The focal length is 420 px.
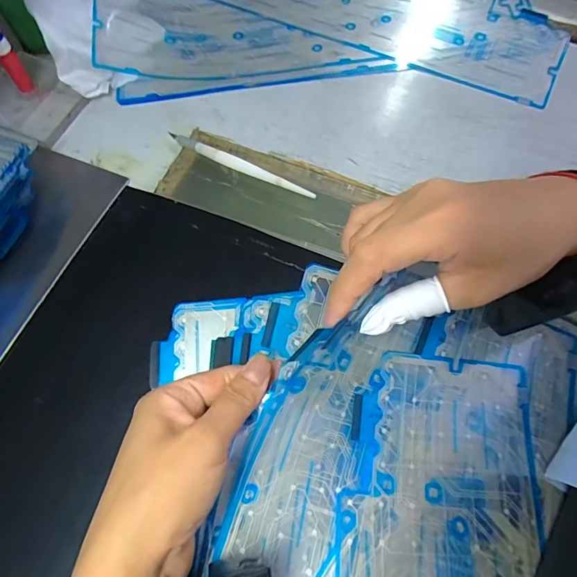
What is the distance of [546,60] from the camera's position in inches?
15.86

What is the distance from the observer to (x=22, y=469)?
0.268 m

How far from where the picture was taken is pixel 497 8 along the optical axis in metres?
0.425

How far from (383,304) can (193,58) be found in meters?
0.331

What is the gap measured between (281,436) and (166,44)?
38.3 cm

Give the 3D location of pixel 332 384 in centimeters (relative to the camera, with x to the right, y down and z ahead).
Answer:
(2.5, 5.5, 24.2)

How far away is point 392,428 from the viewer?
250 mm

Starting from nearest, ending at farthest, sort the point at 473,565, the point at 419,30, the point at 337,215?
the point at 473,565 < the point at 337,215 < the point at 419,30

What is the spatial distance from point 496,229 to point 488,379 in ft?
0.396

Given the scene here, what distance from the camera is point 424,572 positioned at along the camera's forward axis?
0.754 feet

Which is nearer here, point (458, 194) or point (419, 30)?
point (458, 194)

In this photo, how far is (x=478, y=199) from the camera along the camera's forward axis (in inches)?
7.63

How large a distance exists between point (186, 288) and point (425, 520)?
0.216m

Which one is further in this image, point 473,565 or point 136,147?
point 136,147

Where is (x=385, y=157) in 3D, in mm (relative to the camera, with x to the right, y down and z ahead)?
(84, -114, 366)

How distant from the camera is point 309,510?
9.34 inches

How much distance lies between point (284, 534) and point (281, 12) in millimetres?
467

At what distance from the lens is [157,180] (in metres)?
0.361

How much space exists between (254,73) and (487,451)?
37.3 cm

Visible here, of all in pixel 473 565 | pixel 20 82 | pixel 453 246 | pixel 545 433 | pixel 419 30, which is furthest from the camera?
pixel 419 30

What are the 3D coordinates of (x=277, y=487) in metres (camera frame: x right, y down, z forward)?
(-0.006, 0.111, 0.236)

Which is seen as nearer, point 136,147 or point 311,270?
point 311,270

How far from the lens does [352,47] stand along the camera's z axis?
0.414m
